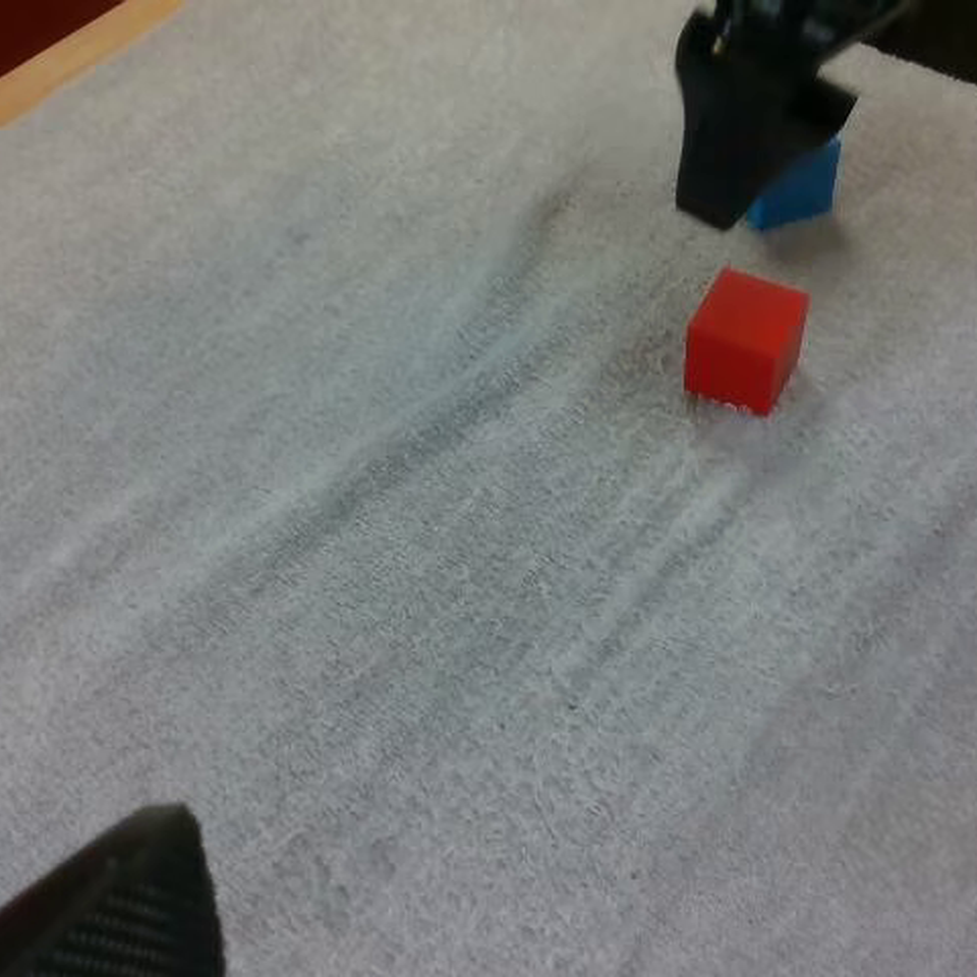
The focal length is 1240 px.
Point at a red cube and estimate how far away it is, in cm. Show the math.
Pixel: (745, 338)
Edges: (723, 404), (763, 280)
Apparent size = sqrt((763 - 723)^2 + (404 - 280)^2) = 130 px
Actual size ≈ 5.2 cm
Distance from the camera = focal length * actual size / apparent size = 1240 * 5.2 / 130 = 49.6 cm
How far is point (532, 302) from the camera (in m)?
0.55
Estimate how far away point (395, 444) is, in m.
0.50
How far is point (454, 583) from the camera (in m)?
0.46
